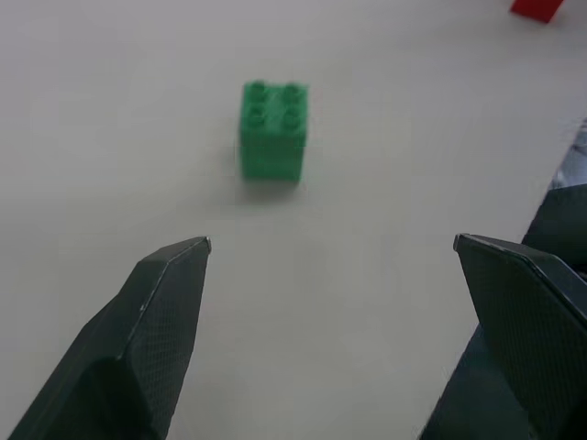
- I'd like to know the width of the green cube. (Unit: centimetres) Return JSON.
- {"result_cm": 3.0}
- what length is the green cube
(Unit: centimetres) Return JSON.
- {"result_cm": 4.5}
